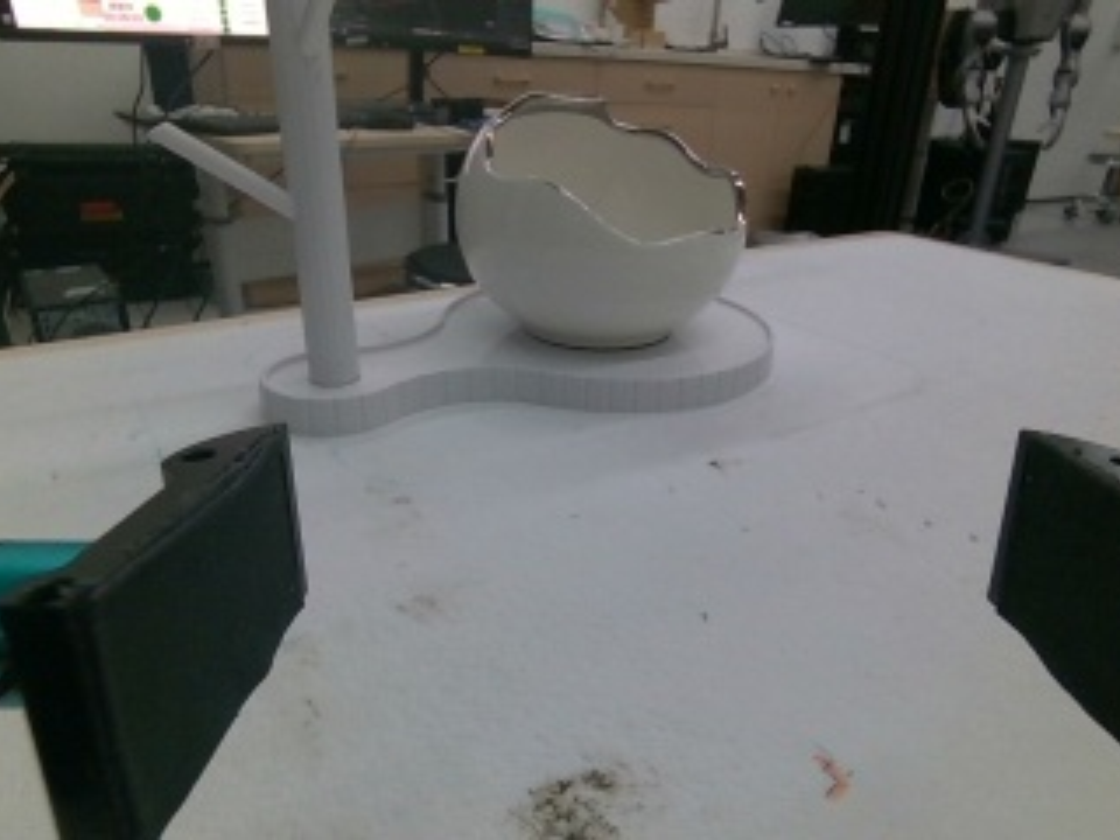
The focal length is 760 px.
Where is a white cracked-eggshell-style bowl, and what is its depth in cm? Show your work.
Position in the image: (638, 264)
Edge pixels: (462, 164), (719, 293)
Apparent size = sqrt((719 - 462)**2 + (293 - 164)**2) = 288 px
Actual size ~ 12.6 cm
Distance = focal length * actual size / apparent size = 760 * 12.6 / 288 = 33.2 cm
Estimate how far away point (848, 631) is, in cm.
20.2
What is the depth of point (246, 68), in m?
2.377
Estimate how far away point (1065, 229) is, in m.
3.993
